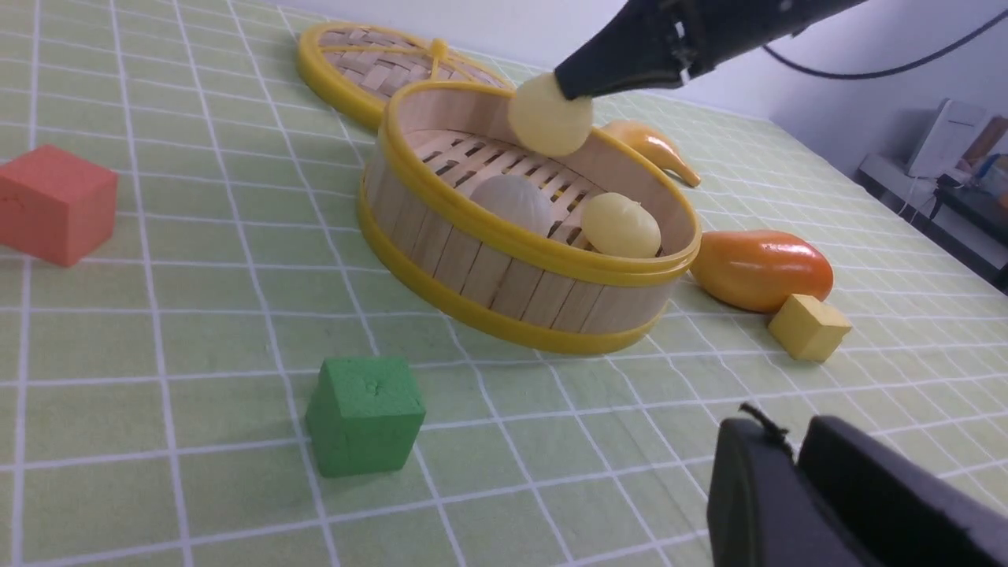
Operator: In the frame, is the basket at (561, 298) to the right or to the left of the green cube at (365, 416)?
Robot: right
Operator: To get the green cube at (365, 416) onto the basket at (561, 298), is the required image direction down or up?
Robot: up
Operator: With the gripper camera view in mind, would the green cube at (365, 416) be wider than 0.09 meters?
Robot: no
